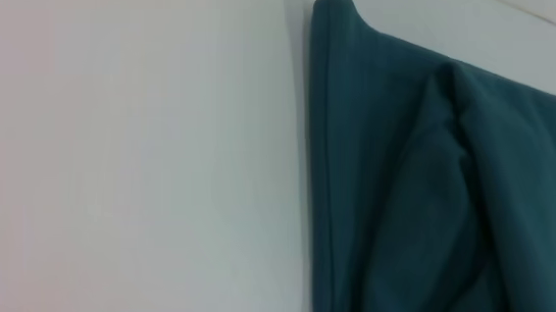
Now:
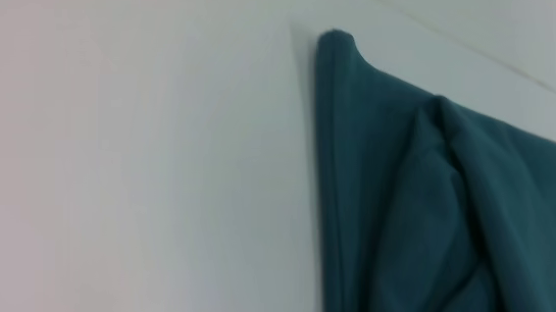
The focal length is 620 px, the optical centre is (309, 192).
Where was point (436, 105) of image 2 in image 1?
[448, 72]
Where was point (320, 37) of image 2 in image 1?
[316, 3]
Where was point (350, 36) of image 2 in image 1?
[349, 0]
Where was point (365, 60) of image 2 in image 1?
[367, 24]
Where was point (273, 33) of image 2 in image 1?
[262, 0]
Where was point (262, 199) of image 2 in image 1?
[246, 194]
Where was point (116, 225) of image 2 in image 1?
[78, 238]
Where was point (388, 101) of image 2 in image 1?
[393, 70]
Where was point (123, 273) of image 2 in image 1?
[86, 291]
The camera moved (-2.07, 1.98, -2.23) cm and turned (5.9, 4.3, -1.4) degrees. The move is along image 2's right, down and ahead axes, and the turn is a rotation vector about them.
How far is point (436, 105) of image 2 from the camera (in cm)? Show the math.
Match in image 1: (448, 72)
Lens distortion: small
Without the rotation = (448, 72) rotated by (-5.9, -4.3, 1.4) degrees = (400, 141)
Shift in x = 400 - 436 = -36 px
Pixels from centre = 400 - 309 = 91 px
Depth = (focal length * move right - pixels from centre * move ahead) / shift = (620 * (-2.07) - 91 * (-2.23)) / (-36) = (-1283.4 - (-202.93)) / (-36) = -1080.47 / (-36) = 30.0 cm
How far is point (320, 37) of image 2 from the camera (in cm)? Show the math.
Match in image 1: (316, 3)
Lens distortion: small
Without the rotation = (316, 3) rotated by (-5.9, -4.3, 1.4) degrees = (274, 70)
Shift in x = 274 - 320 = -46 px
Pixels from centre = 274 - 309 = -35 px
Depth = (focal length * move right - pixels from centre * move ahead) / shift = (620 * (-2.07) - (-35) * (-2.23)) / (-46) = (-1283.4 - 78.05) / (-46) = -1361.45 / (-46) = 29.6 cm
